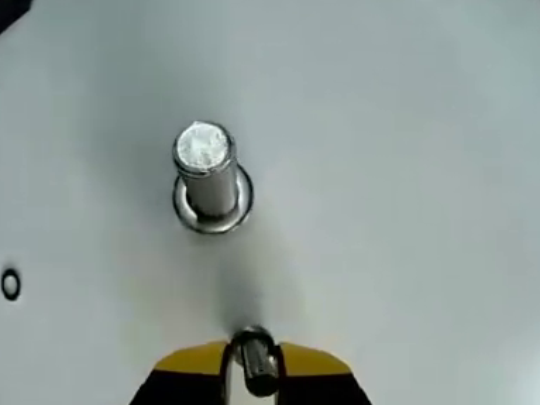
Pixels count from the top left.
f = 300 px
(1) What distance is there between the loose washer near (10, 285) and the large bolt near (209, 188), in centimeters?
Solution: approx 13.9 centimeters
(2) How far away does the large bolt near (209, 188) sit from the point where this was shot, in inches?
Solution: About 3.6 inches.
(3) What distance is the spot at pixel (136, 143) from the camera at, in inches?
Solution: Its depth is about 5.8 inches.
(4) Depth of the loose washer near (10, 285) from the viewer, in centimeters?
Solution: It's 11.8 centimeters away.
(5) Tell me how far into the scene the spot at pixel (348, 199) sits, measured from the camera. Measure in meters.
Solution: That's 0.152 meters.
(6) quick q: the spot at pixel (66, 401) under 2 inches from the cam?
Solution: No
